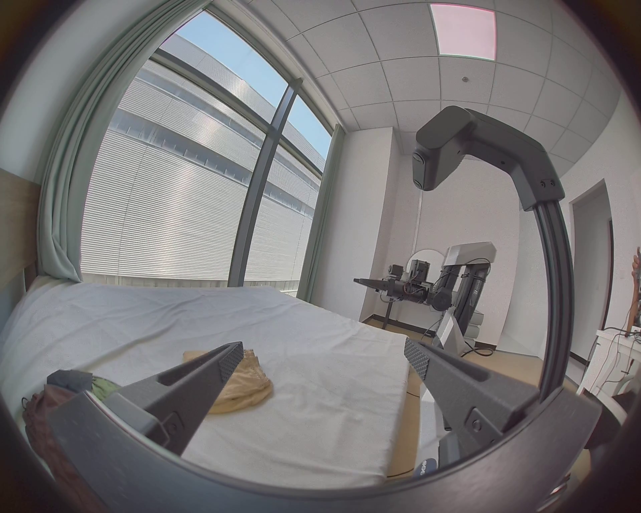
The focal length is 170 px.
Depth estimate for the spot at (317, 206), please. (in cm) approx. 228.3 cm
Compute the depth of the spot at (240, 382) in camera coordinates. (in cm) approx. 39.2 cm
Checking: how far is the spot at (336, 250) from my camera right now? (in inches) approx. 91.2 in
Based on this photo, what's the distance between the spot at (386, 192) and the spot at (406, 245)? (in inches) approx. 36.8 in
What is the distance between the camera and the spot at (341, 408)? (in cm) approx. 41.6 cm
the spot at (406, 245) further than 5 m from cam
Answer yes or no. no
